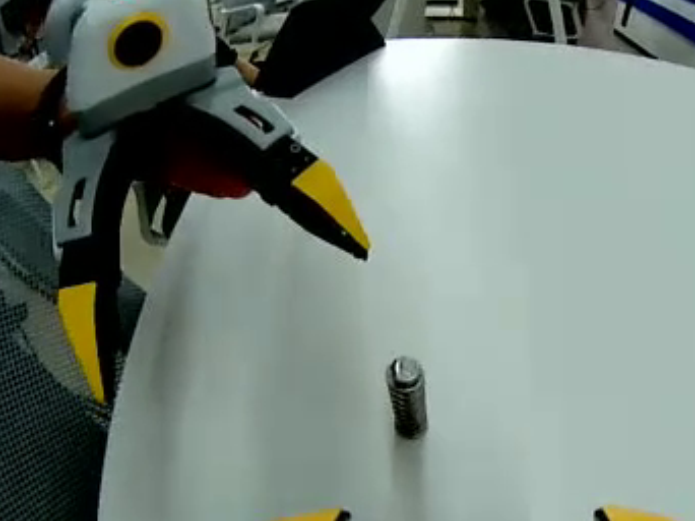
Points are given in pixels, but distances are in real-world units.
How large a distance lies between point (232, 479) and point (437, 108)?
1.289 feet

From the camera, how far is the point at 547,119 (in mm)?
405

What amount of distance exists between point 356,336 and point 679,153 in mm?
391

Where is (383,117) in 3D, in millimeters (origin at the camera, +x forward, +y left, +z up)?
(436, -31, 151)

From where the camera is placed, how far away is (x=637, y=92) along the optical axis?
462 millimetres

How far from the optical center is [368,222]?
31.4cm

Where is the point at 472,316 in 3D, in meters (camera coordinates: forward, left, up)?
(0.242, -0.073, -0.033)

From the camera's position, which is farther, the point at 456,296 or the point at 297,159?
the point at 456,296

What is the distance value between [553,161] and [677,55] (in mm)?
3200

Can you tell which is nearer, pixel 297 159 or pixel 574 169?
pixel 297 159

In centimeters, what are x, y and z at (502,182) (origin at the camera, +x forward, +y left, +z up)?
(33.0, -12.3, 6.6)

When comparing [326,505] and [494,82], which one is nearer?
[326,505]

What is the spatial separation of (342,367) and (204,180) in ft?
0.428

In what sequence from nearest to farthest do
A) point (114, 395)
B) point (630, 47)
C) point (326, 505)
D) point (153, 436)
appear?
point (326, 505), point (153, 436), point (114, 395), point (630, 47)

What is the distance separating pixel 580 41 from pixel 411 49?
2047 millimetres

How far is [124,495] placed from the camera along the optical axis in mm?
197

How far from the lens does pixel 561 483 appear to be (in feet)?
0.537

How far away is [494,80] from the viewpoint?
0.488 metres

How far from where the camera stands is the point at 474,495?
0.558 feet

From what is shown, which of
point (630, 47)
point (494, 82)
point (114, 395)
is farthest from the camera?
point (630, 47)

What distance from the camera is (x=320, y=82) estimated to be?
53.8 centimetres

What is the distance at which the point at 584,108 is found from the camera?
42.1cm

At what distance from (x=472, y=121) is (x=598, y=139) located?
0.431ft
